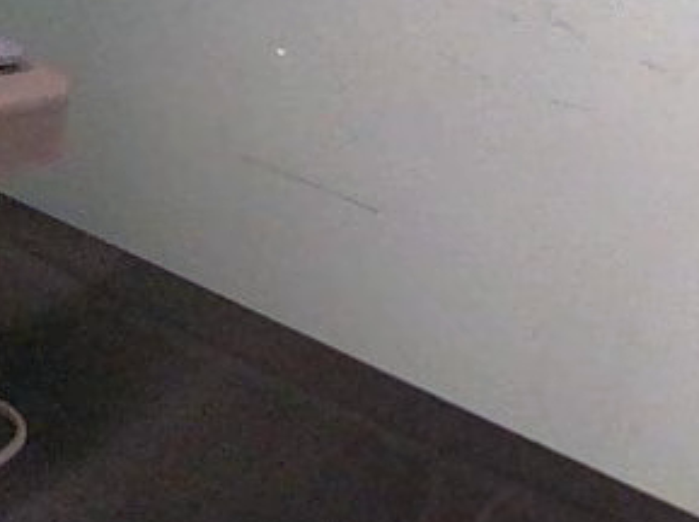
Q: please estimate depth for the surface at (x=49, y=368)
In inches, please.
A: 14.9 inches.
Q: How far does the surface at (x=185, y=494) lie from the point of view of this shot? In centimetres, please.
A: 33.5 centimetres.
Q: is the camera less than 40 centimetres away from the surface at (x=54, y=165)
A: Nope.
